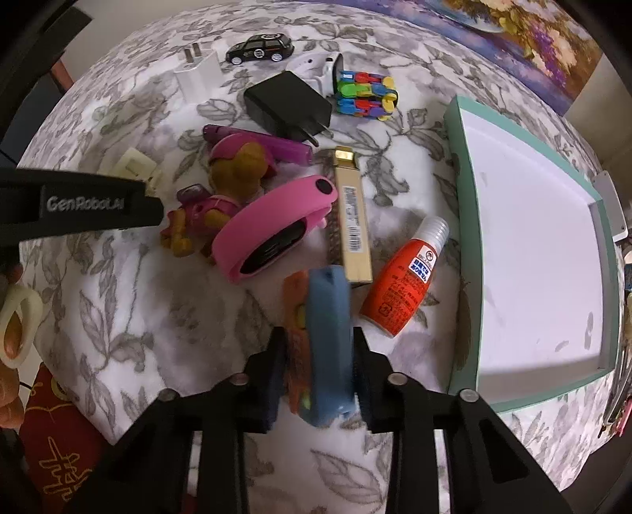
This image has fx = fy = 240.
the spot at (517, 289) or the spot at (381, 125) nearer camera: the spot at (517, 289)
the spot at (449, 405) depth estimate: 6 cm
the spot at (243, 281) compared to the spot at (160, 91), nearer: the spot at (243, 281)
